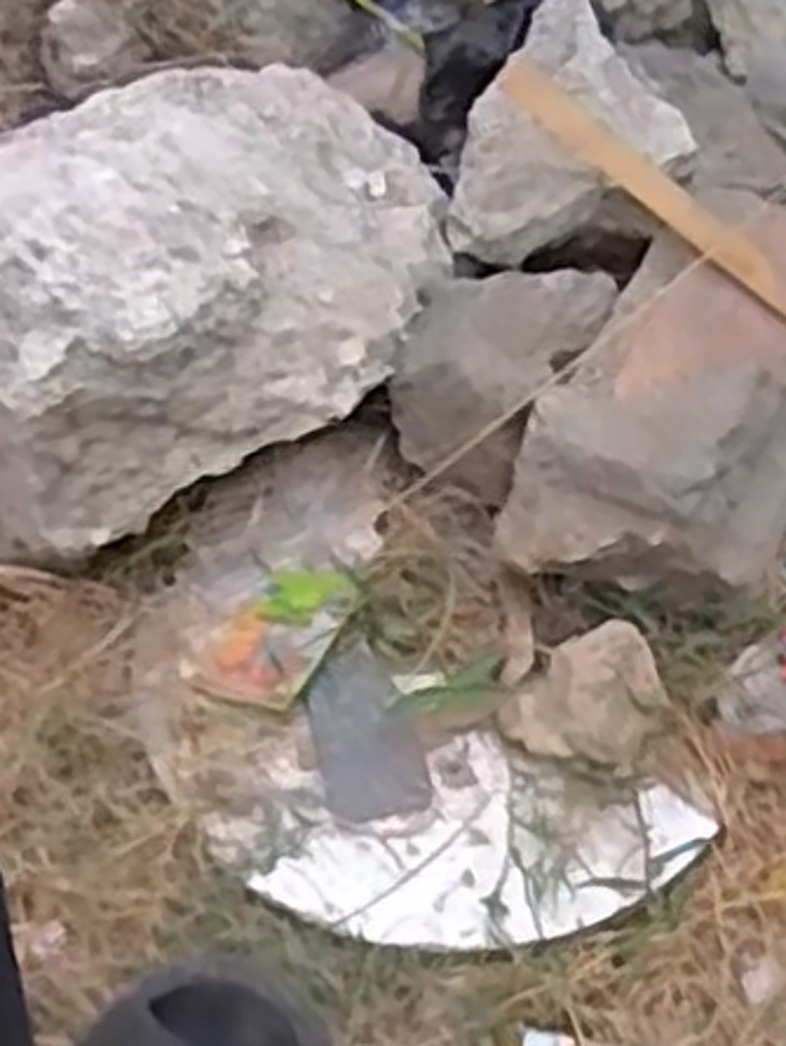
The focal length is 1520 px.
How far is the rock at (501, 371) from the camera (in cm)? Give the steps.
Endpoints: (606, 273), (475, 499)
True span ≈ 16.7 cm
Span in pixels = √((606 - 475)² + (499 - 273)²) = 261 px
Distance from the camera = focal length · true span / span in pixels = 1520 · 16.7 / 261 = 97.3 cm
